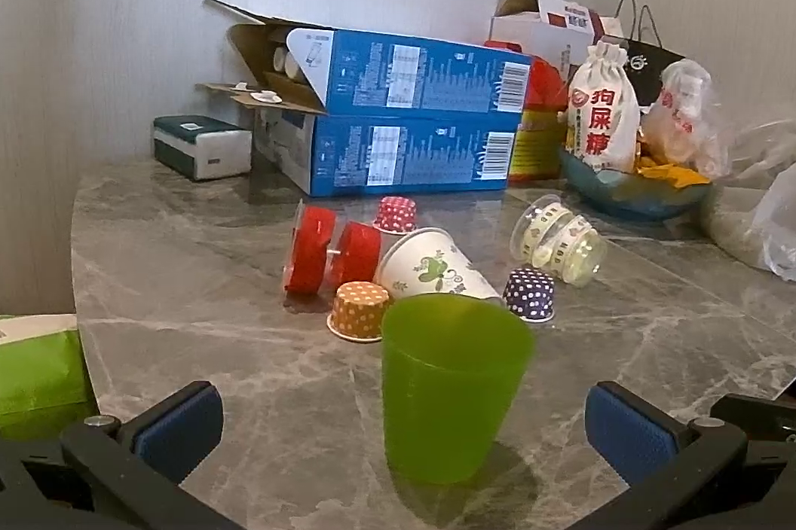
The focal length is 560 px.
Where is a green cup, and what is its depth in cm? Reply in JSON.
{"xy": [433, 388], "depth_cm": 24.1}
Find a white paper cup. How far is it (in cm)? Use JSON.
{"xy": [425, 262], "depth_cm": 39.3}
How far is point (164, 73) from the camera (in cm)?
73.8
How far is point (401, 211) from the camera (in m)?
0.59
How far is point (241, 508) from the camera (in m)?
0.24
